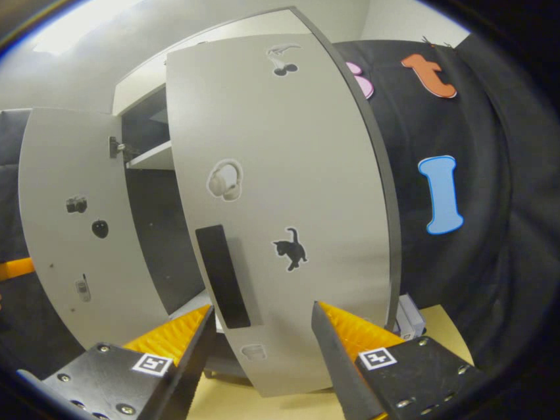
Q: When you look at this picture and think about how far things are from the camera, which would you say is nearer, the surface at (172, 195) or the surface at (112, 195)? Tell me briefly.
A: The surface at (112, 195).
Q: Which is further into the scene, the surface at (162, 90) or the surface at (419, 250)? Tell me briefly.
A: The surface at (419, 250), I'd say.
Q: Is the surface at (417, 222) further back in the scene than the surface at (147, 169)? Write 1 for yes and 0 for no.
A: 1
Q: Could you work out the distance between the surface at (417, 222) and the surface at (419, 250)? I need it in centimeters. Tell me briefly.
A: They're about 11 centimeters apart.
Q: the depth at the surface at (134, 117)? I need it in centimeters. Tell me briefly.
A: Roughly 43 centimeters from the viewpoint.
